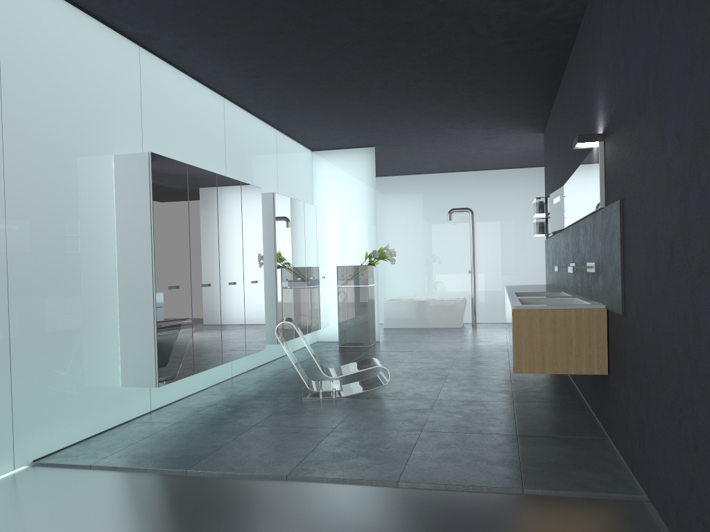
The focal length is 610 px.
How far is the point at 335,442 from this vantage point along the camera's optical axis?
5.07m

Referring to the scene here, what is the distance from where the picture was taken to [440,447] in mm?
4855

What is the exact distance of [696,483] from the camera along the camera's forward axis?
2.75 metres

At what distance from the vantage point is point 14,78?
4.66 m

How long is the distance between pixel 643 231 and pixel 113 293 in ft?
14.9

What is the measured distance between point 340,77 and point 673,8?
505 centimetres

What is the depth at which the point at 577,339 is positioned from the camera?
4.95m

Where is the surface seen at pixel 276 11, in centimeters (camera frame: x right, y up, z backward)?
(-72, 244, -559)

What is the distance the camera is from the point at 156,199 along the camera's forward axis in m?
5.82

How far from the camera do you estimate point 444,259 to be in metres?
15.4

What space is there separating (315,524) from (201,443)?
1.95 metres

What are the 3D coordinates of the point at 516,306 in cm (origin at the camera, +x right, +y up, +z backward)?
(133, -22, -505)

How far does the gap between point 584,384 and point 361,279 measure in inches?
210

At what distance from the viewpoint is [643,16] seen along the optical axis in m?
3.52

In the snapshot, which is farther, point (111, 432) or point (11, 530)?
point (111, 432)

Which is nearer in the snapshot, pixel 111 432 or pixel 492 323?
pixel 111 432

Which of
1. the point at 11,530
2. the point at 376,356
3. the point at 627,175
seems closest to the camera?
the point at 11,530

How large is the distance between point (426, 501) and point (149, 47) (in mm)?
5266

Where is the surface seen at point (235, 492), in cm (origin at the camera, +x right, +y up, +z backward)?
(-78, -140, -403)

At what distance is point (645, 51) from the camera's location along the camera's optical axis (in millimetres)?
3514

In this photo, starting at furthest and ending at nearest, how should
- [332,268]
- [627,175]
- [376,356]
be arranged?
1. [332,268]
2. [376,356]
3. [627,175]

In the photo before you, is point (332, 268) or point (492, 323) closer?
point (332, 268)

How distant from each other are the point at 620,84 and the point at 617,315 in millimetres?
1640
